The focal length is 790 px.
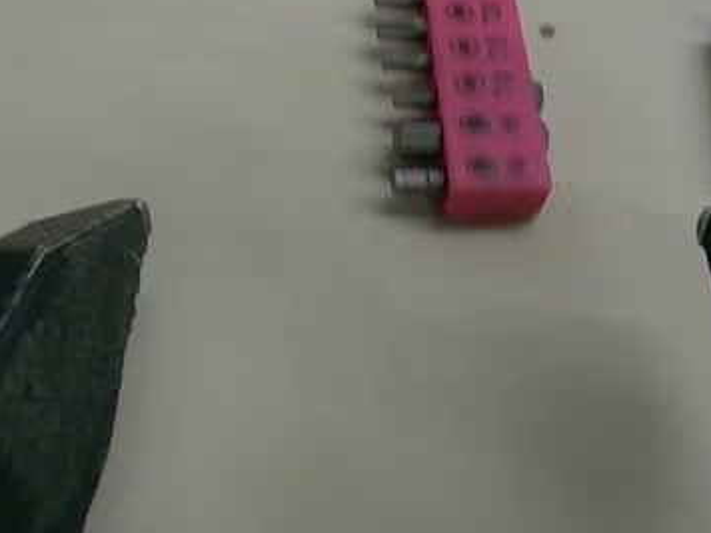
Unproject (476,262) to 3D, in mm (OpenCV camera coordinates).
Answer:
(17, -1, 110)

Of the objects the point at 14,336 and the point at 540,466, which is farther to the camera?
the point at 540,466

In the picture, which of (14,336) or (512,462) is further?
(512,462)

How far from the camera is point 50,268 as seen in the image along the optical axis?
0.073 metres

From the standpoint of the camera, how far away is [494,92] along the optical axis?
0.113 meters

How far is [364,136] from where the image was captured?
0.118 meters

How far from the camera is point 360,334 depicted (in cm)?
10.4

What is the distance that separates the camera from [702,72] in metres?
0.126

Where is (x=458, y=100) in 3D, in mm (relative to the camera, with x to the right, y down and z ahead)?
(15, -24, 112)

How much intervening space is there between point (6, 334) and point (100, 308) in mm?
20

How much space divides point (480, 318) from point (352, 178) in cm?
2.8

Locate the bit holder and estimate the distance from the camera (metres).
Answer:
(462, 88), 0.114 metres

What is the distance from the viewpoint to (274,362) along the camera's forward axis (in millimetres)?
101

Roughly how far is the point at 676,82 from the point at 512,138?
0.037 meters

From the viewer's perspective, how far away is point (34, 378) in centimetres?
7.0

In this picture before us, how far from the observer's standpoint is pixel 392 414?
0.325 ft

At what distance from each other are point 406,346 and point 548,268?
0.93 inches

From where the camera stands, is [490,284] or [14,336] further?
[490,284]
